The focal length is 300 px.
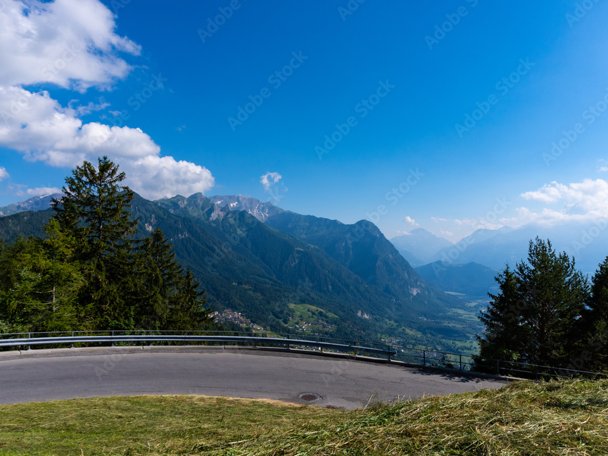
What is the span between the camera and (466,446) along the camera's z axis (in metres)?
3.13

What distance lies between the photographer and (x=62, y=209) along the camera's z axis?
24.1 m

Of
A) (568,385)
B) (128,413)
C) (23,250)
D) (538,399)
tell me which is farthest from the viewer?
(23,250)

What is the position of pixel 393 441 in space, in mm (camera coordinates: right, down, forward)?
(1015, 2420, 3355)

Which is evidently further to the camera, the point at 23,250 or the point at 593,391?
the point at 23,250

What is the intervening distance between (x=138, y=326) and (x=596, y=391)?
29843 millimetres

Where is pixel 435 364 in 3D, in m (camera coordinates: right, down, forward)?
(7.54, 7.79, 16.90)

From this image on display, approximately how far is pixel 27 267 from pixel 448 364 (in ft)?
90.6

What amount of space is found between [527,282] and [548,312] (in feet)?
8.23

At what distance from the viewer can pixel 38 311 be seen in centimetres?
2094

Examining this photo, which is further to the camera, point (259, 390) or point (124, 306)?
point (124, 306)

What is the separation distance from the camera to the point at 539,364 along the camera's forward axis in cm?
2138

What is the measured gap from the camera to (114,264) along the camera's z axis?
81.9 ft

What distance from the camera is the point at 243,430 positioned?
5466mm

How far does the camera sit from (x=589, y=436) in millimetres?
3087

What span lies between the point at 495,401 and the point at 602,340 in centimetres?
2594

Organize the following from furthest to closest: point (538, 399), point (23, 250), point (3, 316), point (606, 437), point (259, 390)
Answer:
1. point (23, 250)
2. point (3, 316)
3. point (259, 390)
4. point (538, 399)
5. point (606, 437)

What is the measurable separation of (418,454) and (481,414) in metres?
1.55

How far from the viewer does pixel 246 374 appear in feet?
47.4

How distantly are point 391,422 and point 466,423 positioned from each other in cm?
96

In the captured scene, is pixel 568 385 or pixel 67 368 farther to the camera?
pixel 67 368

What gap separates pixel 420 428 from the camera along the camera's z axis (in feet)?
11.8

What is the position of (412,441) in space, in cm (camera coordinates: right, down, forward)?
(121, 239, 331)
